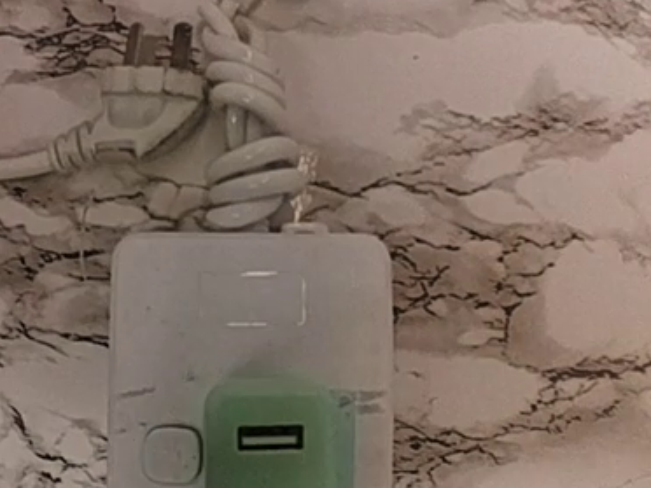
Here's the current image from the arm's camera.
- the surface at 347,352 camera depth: 162 mm
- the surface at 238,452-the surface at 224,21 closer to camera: the surface at 238,452
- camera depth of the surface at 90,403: 177 mm
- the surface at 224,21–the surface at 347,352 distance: 112 mm
